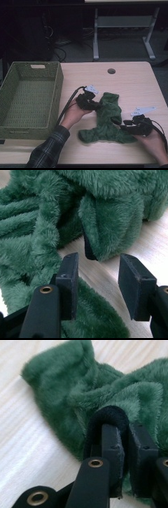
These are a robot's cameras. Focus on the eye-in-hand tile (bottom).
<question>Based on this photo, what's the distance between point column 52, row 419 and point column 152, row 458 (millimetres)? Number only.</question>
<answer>110</answer>
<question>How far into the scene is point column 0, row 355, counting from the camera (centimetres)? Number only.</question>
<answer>20.1</answer>
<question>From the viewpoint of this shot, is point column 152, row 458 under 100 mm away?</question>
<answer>Yes</answer>
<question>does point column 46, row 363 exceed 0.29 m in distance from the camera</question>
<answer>No</answer>
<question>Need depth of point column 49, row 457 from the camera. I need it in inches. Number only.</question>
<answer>6.0</answer>
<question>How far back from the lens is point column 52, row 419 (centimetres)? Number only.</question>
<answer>16.5</answer>
